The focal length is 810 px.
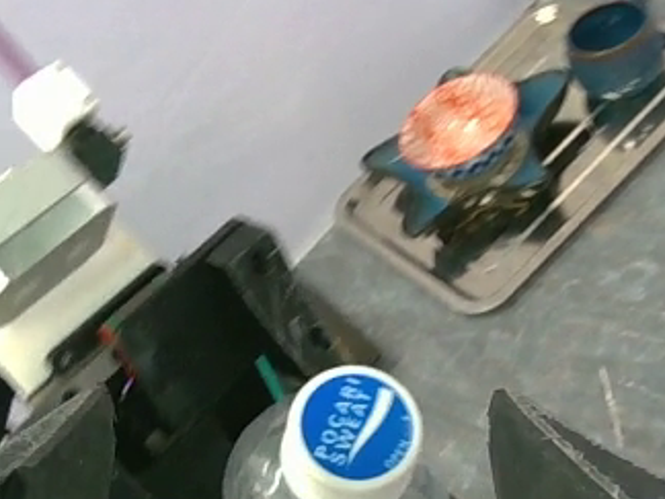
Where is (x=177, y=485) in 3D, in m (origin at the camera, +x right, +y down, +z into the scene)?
(-0.053, 0.081, 0.270)

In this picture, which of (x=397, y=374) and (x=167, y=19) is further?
(x=167, y=19)

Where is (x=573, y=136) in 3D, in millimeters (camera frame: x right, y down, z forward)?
(227, -105, 769)

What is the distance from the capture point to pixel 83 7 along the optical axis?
708 millimetres

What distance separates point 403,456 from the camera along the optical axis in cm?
17.3

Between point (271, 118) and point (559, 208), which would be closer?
point (559, 208)

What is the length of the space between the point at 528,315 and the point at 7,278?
534 millimetres

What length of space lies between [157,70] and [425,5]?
0.324 m

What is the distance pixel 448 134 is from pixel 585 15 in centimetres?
16.7

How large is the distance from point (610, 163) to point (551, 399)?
0.779 ft

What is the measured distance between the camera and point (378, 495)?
0.571ft

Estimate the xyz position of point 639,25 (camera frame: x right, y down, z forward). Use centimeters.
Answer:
(27.4, -19.9, 73.5)

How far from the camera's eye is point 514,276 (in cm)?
70.0

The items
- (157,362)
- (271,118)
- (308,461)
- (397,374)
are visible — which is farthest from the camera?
(271,118)

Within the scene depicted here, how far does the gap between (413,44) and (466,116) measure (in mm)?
187

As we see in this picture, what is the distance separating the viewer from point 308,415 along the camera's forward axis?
0.176 m

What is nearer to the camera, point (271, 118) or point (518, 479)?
point (518, 479)

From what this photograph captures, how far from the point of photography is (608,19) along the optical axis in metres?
0.759

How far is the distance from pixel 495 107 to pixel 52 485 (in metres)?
0.685

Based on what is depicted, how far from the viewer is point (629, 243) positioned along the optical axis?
2.184 ft

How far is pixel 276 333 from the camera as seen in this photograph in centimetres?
25.9

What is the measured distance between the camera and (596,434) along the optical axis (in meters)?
0.578

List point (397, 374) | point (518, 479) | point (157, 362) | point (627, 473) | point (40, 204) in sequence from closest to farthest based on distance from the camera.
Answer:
point (627, 473) < point (518, 479) < point (40, 204) < point (157, 362) < point (397, 374)
